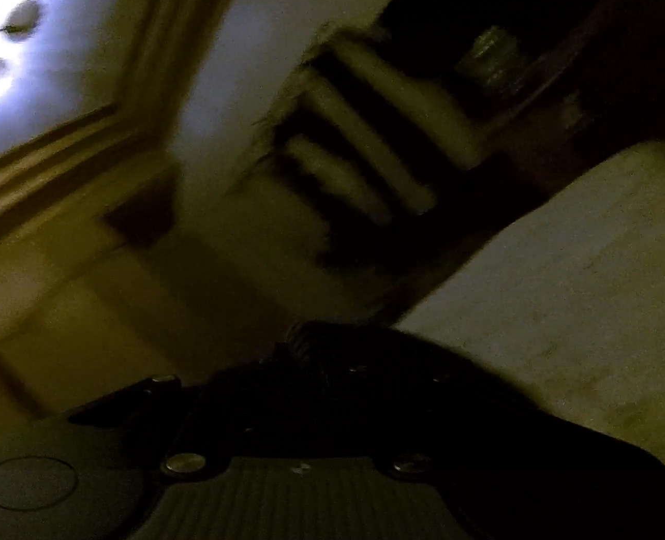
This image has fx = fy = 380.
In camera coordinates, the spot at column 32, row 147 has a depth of 1.38 m.
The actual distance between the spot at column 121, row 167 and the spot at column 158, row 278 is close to 0.84 m.
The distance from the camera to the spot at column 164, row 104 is 1.96 m.
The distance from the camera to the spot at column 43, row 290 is 1.46 m.
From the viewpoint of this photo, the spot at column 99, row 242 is 1.80 m away.
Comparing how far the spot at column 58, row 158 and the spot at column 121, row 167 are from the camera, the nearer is the spot at column 58, row 158.
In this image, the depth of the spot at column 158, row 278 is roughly 1.91 m.
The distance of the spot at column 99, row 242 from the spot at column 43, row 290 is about 0.44 m.
